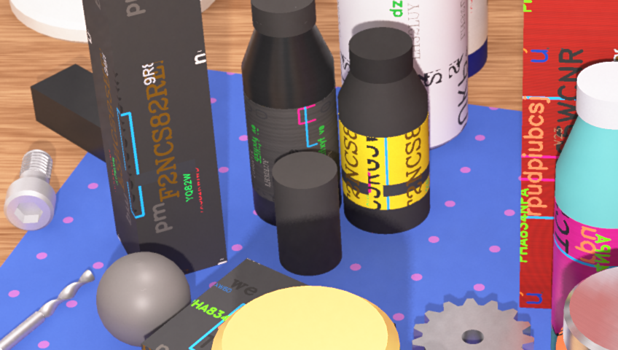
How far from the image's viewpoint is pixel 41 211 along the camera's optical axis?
0.880 meters

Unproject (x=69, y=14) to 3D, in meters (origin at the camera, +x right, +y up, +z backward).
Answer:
(-0.140, 0.094, -1.036)

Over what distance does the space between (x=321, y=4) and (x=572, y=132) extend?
35.9 cm

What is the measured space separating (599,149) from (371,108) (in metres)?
0.148

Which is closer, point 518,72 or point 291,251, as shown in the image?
point 291,251

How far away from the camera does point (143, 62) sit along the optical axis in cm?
77.6

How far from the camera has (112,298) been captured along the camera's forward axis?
2.568 ft

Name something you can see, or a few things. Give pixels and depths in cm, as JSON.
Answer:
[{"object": "bottle", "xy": [287, 93], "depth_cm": 82.8}]

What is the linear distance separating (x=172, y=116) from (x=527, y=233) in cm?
16.7

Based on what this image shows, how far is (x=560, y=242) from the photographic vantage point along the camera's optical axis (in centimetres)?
74.3

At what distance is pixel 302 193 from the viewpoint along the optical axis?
2.672ft

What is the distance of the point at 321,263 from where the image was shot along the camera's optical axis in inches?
33.03

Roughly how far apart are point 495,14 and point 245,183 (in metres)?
0.214

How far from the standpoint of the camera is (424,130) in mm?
845

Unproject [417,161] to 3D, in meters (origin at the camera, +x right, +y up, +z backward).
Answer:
(0.052, 0.006, -0.849)

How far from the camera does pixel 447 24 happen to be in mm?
881

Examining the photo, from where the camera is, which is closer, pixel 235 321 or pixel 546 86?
pixel 235 321

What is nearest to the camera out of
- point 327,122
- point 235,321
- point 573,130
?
point 235,321
